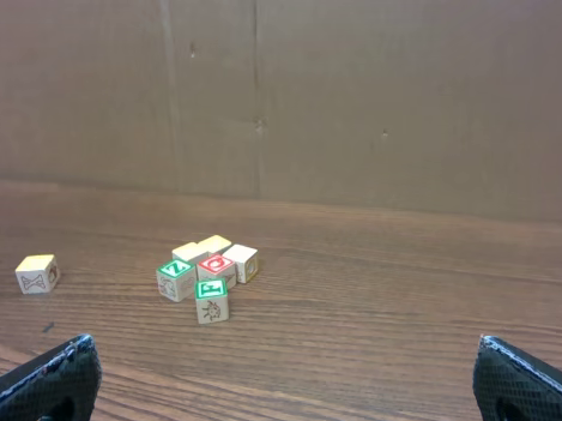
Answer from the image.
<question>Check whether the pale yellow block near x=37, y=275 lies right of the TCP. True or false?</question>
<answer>False</answer>
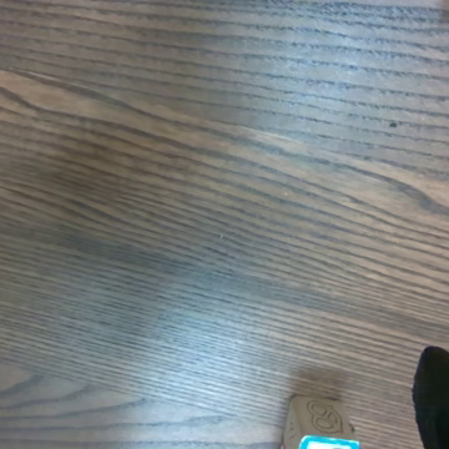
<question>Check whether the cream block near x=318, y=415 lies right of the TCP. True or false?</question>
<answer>True</answer>
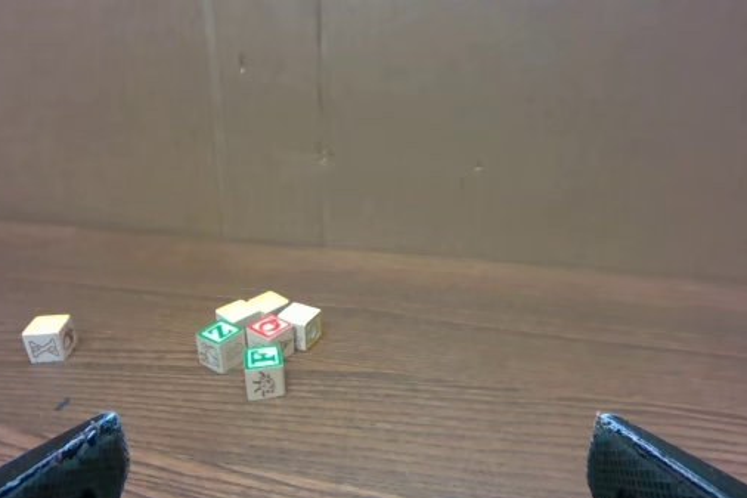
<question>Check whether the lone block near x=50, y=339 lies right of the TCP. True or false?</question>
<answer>False</answer>
